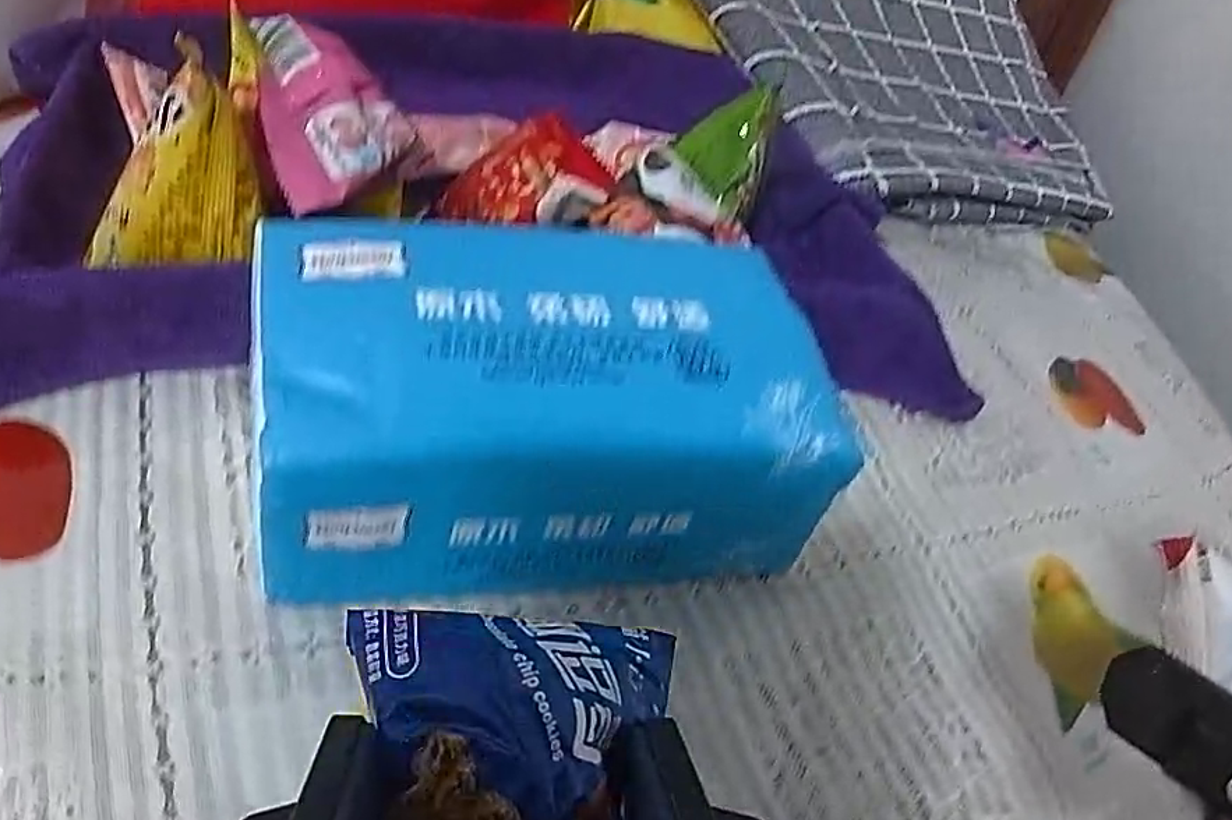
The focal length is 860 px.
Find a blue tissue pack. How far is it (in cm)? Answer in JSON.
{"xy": [480, 407], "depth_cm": 18.7}
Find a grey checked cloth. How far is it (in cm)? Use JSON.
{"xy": [899, 55], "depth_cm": 45.1}
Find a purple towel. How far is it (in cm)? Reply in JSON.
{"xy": [23, 325], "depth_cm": 21.8}
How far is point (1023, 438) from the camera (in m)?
0.321
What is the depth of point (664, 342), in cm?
21.0
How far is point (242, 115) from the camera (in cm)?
24.8
